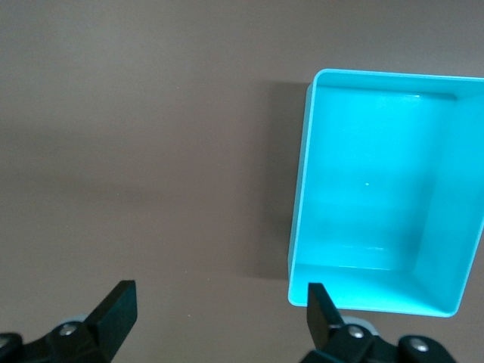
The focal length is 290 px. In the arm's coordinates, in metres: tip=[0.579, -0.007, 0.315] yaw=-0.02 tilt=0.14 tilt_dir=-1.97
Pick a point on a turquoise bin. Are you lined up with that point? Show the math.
Turquoise bin: at (389, 206)
Going straight down, the gripper lands at: (244, 172)
Gap right in the image ≈ 0.233 m
Gap up in the image ≈ -0.055 m
Image right, in the arm's axes = (cos(yaw), sin(yaw)) = (cos(-0.02), sin(-0.02)) = (1.000, -0.020)
Image up, in the arm's axes = (-sin(yaw), cos(yaw)) = (0.020, 1.000)
Move = gap right × image right + gap up × image up = 0.233 × (1.000, -0.020) + (-0.055) × (0.020, 1.000) = (0.232, -0.060) m
New position = tip + move = (0.579, -0.007) + (0.232, -0.060) = (0.811, -0.067) m
Distance to move = √(0.232² + (-0.060)²) = 0.240 m
Lined up (within 0.02 m)? 0.240 ≥ 0.02, so no
